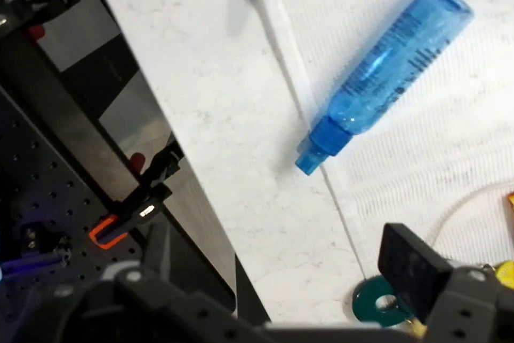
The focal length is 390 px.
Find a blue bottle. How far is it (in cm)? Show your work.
Location: (432, 20)
Edges: (359, 64), (397, 99)
Span in the image = sqrt((397 - 359)^2 + (99 - 64)^2) = 52 px
True span: about 3.0 cm
Distance = focal length * true span / span in the image = 390 * 3.0 / 52 = 22.5 cm
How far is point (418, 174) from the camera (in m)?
0.283
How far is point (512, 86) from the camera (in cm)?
25.0
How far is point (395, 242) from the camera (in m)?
0.147
